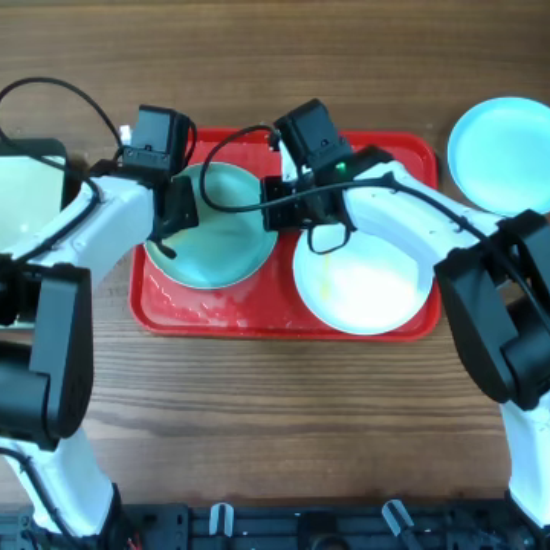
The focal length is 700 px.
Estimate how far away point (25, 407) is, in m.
0.477
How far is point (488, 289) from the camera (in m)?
0.514
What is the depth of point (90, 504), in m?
0.647
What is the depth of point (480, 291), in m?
0.513
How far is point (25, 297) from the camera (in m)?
0.509
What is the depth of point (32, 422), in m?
0.481
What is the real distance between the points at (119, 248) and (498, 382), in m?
0.335
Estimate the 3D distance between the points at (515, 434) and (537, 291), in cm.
14.1
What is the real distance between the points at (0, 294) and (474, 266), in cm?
34.8
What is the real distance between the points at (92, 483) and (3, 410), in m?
0.196
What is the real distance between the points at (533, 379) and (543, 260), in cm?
9.1
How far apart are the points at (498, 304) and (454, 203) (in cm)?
10.9
